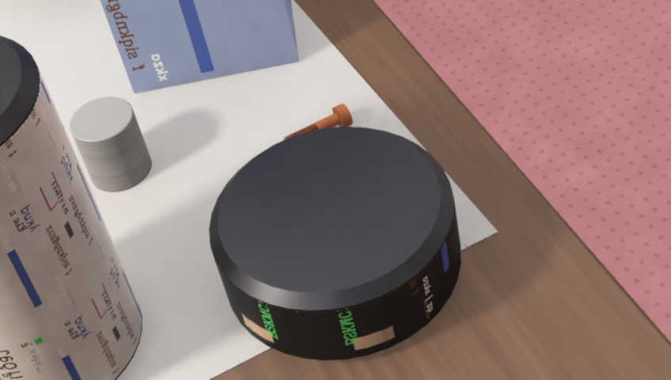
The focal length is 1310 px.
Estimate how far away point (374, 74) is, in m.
0.54
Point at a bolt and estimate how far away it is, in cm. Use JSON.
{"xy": [331, 120], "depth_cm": 51.7}
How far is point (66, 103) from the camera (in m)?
0.56
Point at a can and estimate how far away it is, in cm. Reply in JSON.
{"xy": [337, 242], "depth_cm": 43.3}
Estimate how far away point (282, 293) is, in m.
0.42
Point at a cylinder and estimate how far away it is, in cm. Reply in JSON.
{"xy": [111, 144], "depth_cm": 50.0}
